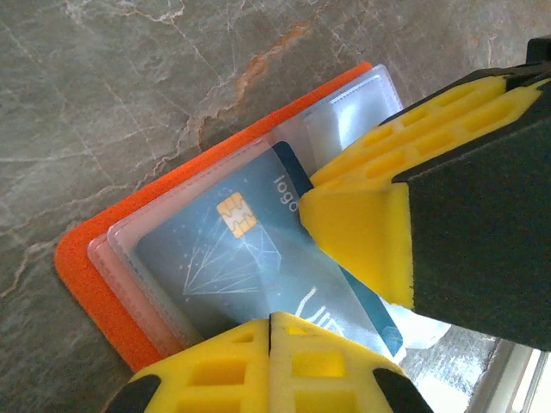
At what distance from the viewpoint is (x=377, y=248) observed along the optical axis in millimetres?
83

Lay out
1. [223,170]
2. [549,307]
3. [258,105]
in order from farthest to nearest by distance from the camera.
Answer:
[258,105] > [223,170] > [549,307]

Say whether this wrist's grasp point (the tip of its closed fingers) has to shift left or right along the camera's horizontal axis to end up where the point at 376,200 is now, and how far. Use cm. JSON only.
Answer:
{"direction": "right", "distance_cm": 2.3}

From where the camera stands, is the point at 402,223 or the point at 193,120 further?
the point at 193,120

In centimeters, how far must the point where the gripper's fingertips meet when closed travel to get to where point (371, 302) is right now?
4.0

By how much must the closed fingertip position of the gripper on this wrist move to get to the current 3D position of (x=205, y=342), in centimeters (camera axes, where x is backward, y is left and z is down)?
(1.8, 1.6, -0.4)

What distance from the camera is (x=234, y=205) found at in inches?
3.69

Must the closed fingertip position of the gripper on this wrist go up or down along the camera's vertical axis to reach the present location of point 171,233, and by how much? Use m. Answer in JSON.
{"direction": "up", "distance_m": 0.028}

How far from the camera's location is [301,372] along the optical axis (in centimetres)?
6.9

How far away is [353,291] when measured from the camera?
0.113 metres

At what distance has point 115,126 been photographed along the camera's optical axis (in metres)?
0.088

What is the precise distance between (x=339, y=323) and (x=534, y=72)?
8.7cm

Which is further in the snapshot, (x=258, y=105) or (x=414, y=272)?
(x=258, y=105)

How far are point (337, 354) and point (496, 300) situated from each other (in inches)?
1.52

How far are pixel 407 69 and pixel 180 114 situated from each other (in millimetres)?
143

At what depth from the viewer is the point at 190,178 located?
94 millimetres

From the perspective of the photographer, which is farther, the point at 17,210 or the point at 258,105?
the point at 258,105

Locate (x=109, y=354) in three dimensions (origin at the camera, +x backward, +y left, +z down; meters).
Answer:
(-0.078, 0.038, 0.034)

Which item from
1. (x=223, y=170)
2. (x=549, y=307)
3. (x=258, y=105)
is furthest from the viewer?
(x=258, y=105)

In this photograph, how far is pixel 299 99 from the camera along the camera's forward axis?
0.130 m

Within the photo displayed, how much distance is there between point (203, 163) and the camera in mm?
98

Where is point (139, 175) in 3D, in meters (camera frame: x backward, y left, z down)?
(-0.090, 0.035, -0.009)

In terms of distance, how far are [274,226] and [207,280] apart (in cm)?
2.5

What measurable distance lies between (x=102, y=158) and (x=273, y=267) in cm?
5.4

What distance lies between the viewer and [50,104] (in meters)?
0.080

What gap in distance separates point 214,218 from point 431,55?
0.623 feet

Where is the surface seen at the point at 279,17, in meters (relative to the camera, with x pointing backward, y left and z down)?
(-0.132, -0.003, -0.075)
